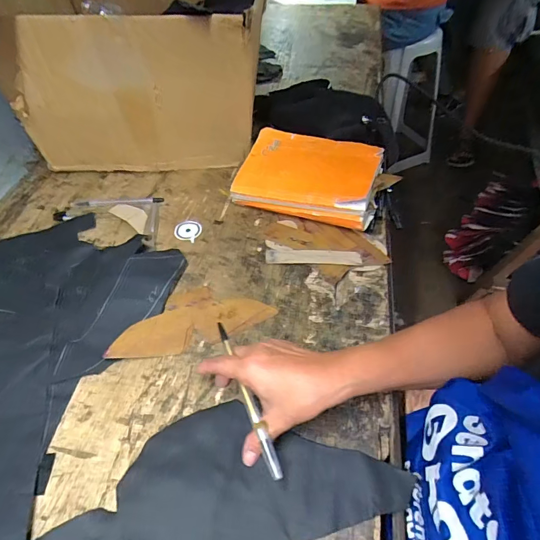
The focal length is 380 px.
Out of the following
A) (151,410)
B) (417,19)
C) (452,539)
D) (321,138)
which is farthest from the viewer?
(417,19)

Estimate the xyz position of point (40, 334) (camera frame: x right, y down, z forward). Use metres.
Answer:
(-0.269, 0.075, 0.443)

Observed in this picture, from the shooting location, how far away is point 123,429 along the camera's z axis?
375 millimetres

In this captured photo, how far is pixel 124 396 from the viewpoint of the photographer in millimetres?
396

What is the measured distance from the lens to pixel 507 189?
1.441 metres

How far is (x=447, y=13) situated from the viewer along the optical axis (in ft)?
4.422

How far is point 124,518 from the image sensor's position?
1.014 ft

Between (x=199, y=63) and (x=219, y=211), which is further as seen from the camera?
(x=219, y=211)

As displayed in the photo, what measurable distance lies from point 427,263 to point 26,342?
129.8cm

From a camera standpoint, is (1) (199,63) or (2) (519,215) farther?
(2) (519,215)

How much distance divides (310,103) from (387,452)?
54.3 centimetres

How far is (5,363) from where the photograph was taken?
1.376 ft

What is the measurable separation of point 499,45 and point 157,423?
5.798 feet

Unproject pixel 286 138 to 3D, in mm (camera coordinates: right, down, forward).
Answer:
(26, -208, 599)

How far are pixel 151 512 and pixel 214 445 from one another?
0.072 m

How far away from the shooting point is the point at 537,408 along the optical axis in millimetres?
233

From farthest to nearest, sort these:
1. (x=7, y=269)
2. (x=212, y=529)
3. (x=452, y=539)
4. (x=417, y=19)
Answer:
(x=417, y=19)
(x=7, y=269)
(x=212, y=529)
(x=452, y=539)

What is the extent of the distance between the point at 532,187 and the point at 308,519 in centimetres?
156.7

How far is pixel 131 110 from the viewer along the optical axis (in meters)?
0.558

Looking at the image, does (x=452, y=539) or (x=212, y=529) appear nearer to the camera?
(x=452, y=539)

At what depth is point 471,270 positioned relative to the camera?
4.282 ft

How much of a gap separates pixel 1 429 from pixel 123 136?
428mm

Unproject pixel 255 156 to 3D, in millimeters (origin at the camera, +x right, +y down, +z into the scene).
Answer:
(-22, -176, 585)
